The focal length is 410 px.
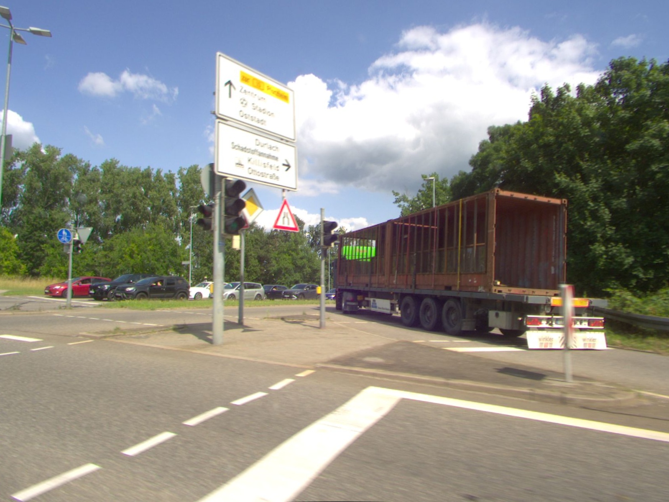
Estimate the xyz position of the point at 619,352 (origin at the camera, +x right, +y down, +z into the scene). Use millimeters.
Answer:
(6854, 2358, 9819)

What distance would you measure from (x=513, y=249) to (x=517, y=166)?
1015cm

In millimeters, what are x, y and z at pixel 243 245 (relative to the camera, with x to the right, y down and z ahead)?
(-2887, -160, 13122)

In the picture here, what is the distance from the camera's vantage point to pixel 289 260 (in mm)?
78755

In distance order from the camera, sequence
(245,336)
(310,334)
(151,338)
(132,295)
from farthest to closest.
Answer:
(132,295), (310,334), (245,336), (151,338)

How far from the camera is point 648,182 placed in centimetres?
1723

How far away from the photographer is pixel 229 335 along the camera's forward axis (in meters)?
10.1

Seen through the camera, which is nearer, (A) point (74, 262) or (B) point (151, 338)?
(B) point (151, 338)

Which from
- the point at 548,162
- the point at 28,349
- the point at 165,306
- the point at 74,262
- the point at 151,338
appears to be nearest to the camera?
the point at 28,349

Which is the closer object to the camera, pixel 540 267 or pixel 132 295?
pixel 540 267

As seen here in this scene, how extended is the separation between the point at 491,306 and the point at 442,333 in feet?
6.39

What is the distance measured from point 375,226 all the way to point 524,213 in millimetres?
6305

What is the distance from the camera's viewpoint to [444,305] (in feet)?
41.7

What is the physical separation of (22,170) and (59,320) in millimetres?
86369

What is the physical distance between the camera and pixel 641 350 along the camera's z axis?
394 inches

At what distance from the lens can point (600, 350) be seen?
31.3ft

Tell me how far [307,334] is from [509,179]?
20.6 meters

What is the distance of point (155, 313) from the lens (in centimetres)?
1579

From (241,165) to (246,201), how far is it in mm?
804

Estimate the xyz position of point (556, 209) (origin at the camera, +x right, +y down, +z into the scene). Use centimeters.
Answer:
(627, -112, 1159)

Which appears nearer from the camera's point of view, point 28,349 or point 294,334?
point 28,349

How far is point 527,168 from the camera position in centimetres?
2077

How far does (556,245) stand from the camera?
37.7 ft
